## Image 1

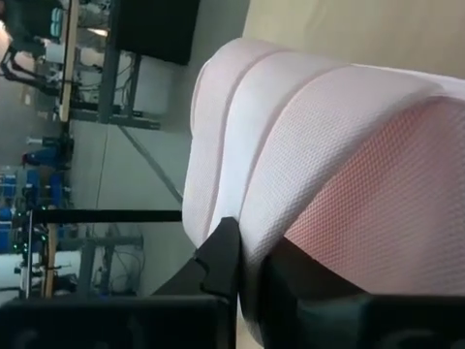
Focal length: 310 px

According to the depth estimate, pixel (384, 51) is 0.5 feet from the camera.
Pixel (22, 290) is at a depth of 9.5 feet.
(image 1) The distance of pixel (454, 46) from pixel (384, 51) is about 0.1 feet.
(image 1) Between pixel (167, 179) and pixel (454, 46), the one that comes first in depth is pixel (454, 46).
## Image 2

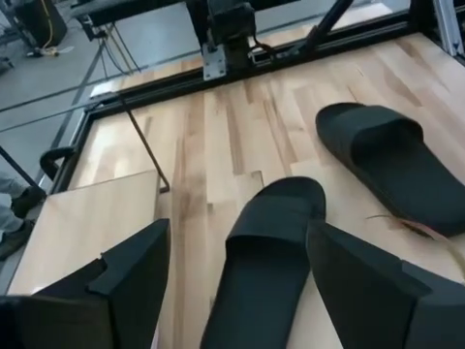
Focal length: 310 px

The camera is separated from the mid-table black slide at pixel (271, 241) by 1.1 feet.
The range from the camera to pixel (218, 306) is 1.1 feet.
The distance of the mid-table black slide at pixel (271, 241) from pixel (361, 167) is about 0.5 feet.
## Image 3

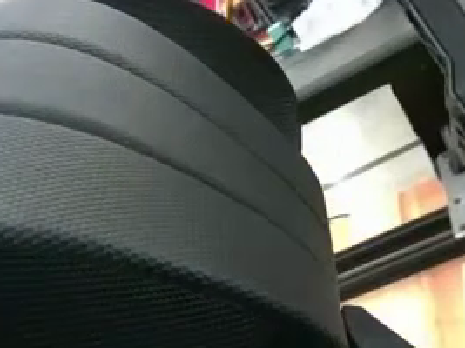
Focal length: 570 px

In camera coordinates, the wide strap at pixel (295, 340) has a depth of 0.3 feet.
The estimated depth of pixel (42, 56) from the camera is 0.3 feet.
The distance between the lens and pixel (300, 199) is 0.4 feet.
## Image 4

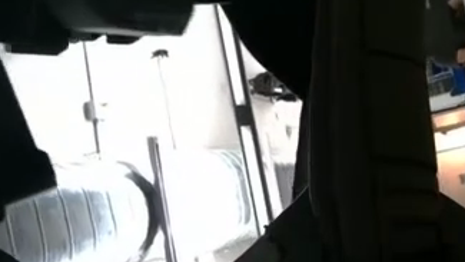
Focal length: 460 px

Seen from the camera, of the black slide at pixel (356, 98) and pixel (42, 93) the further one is pixel (42, 93).
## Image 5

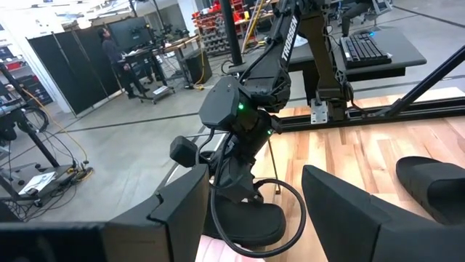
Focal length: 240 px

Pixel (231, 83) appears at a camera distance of 1.1 feet.
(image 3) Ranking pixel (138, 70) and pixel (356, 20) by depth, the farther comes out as pixel (356, 20).
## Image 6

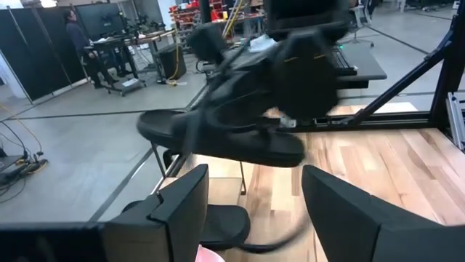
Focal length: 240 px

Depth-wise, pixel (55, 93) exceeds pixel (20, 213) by 9.5 feet.
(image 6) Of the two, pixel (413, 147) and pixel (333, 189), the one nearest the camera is pixel (333, 189).
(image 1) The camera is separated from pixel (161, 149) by 9.2 feet.
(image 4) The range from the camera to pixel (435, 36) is 9.1 feet.
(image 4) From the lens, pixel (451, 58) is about 9.1 feet away.
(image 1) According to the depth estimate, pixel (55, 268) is 9.2 feet from the camera.
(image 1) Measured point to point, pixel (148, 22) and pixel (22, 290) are 9.0 feet apart.
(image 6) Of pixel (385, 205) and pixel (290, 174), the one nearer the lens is pixel (385, 205).
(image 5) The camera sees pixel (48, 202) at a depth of 8.3 feet.
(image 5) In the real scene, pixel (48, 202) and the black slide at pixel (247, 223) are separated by 9.9 feet, point to point.
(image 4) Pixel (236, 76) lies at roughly 9.3 feet from the camera.
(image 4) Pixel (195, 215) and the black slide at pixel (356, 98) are 8.7 feet apart.
